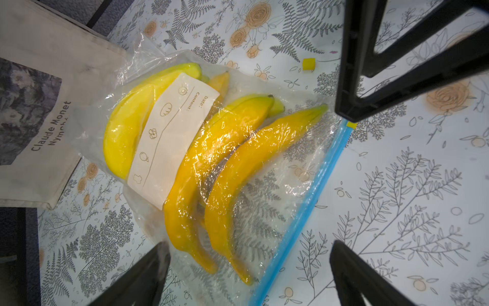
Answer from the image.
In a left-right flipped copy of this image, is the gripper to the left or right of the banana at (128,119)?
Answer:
Left
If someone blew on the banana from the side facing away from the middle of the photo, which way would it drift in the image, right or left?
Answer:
Right
